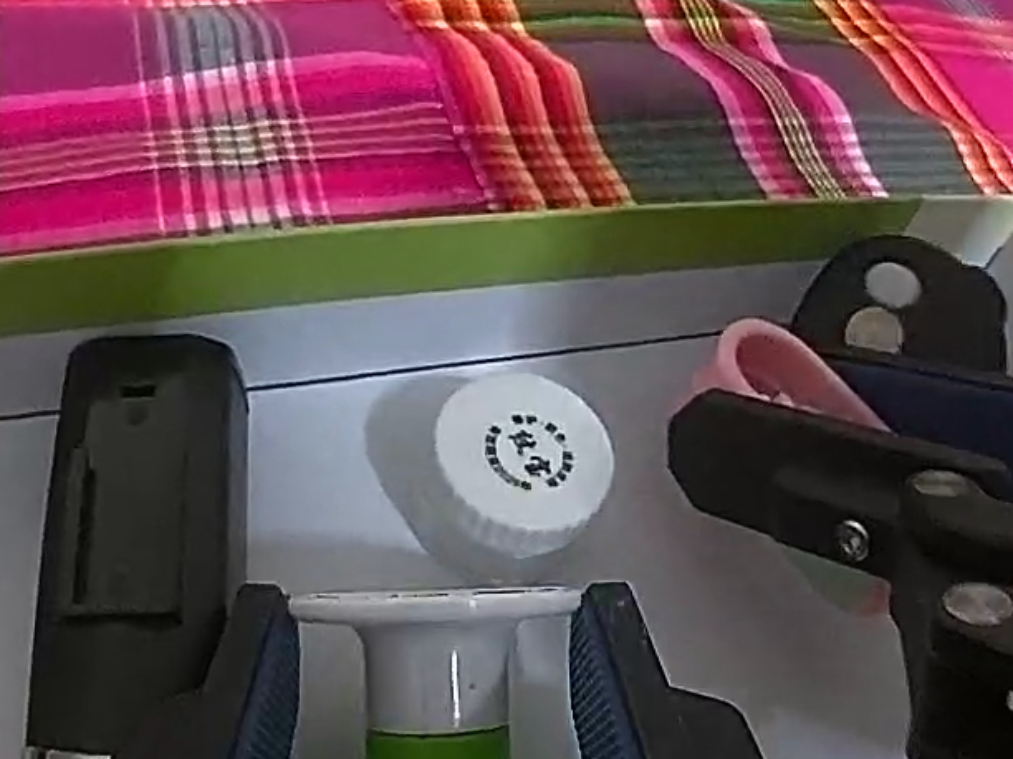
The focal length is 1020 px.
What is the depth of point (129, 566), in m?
0.12
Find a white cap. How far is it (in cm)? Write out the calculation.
Position in the image: (525, 465)
Edge pixels: (523, 371), (523, 558)
Size in the image = 558 − 371 = 187 px
Actual size ≈ 2.7 cm
Distance = focal length × actual size / size in the image = 1020 × 2.7 / 187 = 14.7 cm
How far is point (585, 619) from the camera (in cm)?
11.0
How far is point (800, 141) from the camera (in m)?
0.23
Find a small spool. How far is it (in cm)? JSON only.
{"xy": [442, 730], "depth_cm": 10.4}
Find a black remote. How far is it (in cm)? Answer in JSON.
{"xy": [144, 506], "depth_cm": 12.3}
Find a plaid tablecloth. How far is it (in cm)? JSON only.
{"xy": [186, 93], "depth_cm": 20.5}
